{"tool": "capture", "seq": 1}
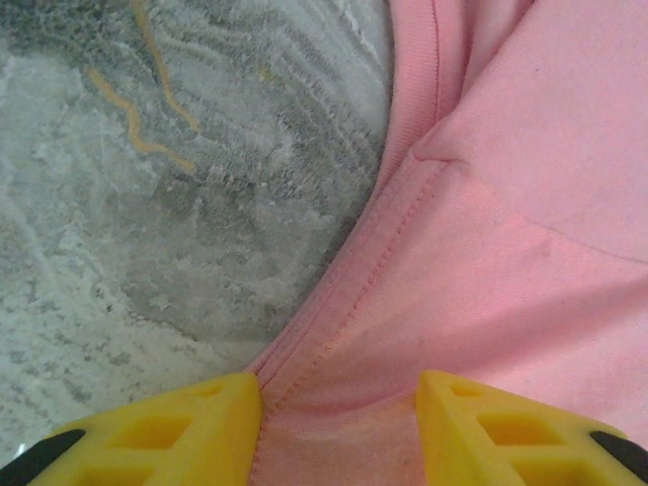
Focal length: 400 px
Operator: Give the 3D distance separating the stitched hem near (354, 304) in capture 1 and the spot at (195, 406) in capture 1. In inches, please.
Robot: approximately 1.7 inches
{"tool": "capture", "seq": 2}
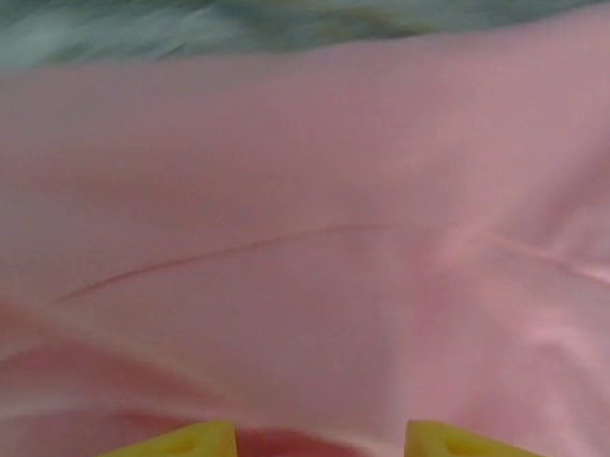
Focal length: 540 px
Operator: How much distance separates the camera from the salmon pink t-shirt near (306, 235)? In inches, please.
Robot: approximately 6.0 inches
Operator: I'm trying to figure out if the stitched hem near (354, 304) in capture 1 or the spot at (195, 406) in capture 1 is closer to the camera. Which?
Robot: the spot at (195, 406) in capture 1
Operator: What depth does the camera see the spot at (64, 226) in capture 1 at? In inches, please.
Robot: approximately 3.2 inches
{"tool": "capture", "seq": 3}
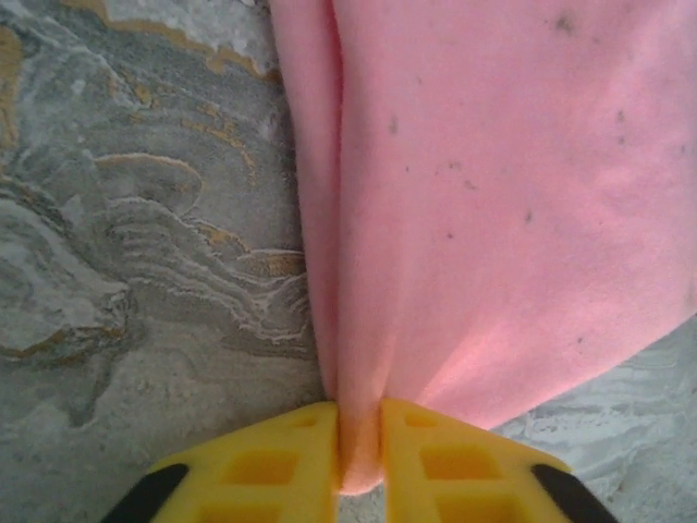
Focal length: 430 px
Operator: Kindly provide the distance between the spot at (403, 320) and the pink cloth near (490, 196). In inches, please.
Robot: approximately 1.4 inches
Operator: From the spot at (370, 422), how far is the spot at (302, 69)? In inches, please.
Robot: approximately 2.7 inches
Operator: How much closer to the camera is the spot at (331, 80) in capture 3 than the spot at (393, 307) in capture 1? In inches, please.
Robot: 1.0 inches
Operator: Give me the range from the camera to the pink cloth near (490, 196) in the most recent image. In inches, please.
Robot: approximately 3.9 inches
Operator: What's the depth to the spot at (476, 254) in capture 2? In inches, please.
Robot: approximately 6.4 inches
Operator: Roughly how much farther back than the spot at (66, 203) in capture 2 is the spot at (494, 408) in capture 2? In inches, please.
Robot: approximately 1.0 inches
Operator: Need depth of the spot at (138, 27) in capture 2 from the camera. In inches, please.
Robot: approximately 5.6 inches
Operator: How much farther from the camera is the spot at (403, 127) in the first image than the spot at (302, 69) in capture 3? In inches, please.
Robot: 1.0 inches
